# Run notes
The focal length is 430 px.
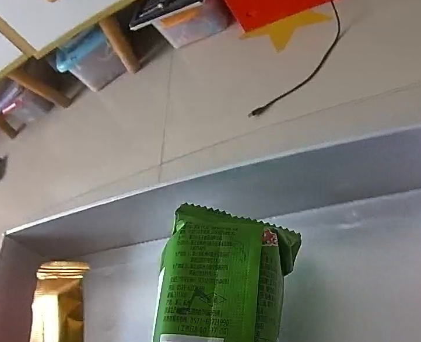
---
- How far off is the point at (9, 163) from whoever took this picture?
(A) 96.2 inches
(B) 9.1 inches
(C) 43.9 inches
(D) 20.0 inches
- C
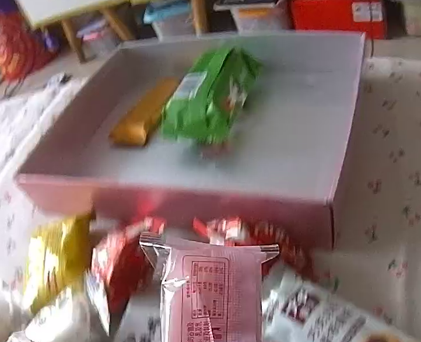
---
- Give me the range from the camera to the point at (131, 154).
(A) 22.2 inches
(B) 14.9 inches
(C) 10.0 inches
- B
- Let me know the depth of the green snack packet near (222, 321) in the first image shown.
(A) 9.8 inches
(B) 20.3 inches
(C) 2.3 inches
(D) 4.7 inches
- D
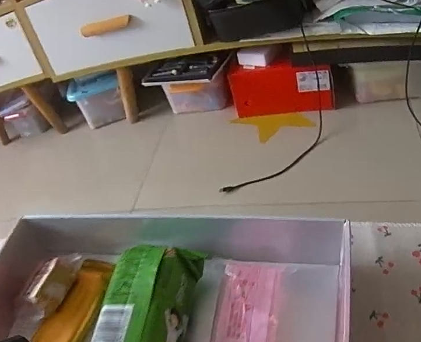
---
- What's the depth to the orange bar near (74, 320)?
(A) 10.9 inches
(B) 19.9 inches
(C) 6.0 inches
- A
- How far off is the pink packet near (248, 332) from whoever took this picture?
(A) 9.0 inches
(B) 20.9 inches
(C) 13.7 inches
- A
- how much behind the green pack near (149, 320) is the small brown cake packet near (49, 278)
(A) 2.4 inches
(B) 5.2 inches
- A
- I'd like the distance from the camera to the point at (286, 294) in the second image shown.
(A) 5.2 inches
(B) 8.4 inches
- B
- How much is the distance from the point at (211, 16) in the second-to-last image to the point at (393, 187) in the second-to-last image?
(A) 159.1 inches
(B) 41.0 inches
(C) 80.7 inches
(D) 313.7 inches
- B
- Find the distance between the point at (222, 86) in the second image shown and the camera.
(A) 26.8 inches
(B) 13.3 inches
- B
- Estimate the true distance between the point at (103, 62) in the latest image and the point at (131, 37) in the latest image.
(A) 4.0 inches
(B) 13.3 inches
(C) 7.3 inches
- A
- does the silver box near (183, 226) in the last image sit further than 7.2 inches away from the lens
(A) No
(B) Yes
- B
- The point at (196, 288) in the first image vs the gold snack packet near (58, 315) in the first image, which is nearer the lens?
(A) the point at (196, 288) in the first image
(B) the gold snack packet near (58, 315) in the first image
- A
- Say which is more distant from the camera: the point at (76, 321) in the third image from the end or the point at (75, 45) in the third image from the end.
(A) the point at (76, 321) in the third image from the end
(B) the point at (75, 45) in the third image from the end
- B
